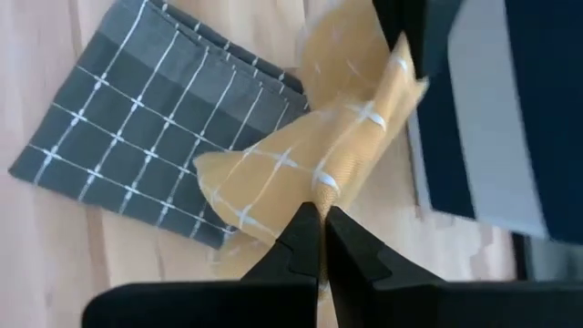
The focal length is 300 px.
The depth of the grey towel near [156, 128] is 27.0 cm.
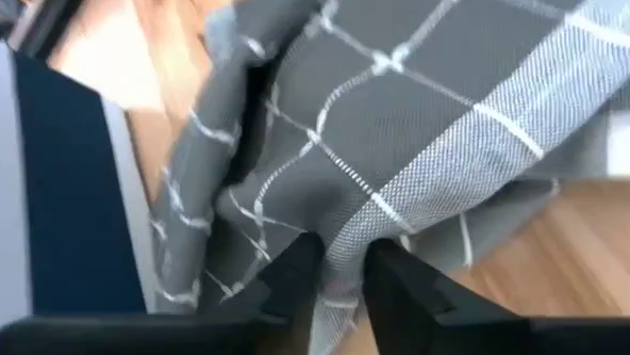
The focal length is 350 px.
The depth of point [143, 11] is 33.8 cm.
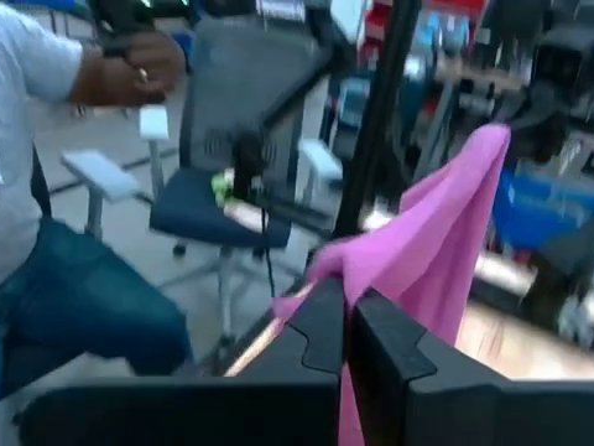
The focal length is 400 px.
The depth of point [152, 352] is 89.1 cm.
